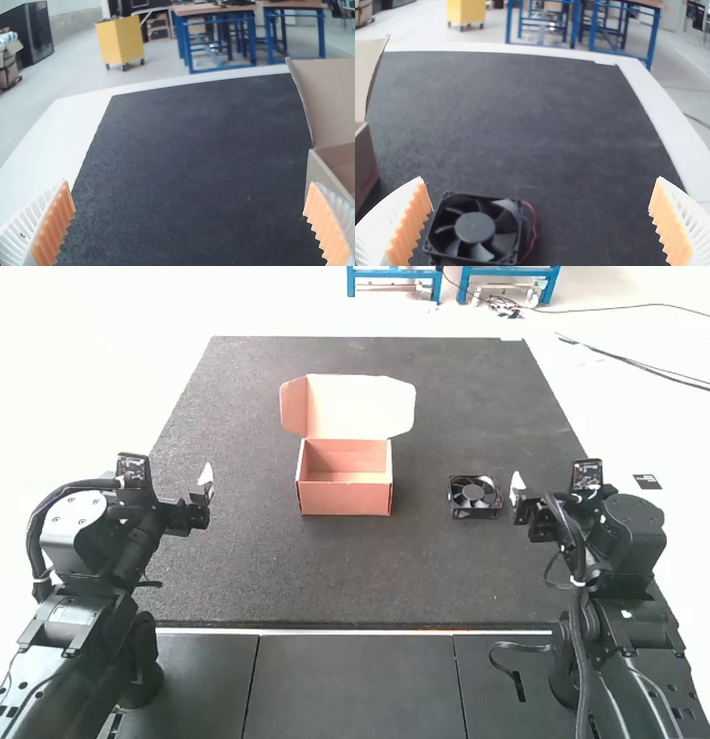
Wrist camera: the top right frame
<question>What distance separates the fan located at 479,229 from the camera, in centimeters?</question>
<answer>The z-distance from the camera to the fan located at 479,229 is 28.8 centimeters.</answer>
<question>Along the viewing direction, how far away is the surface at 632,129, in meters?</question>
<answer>From the lens, the surface at 632,129 is about 0.560 meters away.</answer>
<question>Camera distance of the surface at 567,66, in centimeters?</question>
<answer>The surface at 567,66 has a depth from the camera of 84.9 centimeters.</answer>
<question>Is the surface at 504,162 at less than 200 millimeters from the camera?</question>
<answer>no</answer>
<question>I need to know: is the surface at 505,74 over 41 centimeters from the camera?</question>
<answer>yes</answer>
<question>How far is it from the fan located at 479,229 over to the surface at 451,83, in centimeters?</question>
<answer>The surface at 451,83 lies at a distance from the fan located at 479,229 of about 47.3 centimeters.</answer>
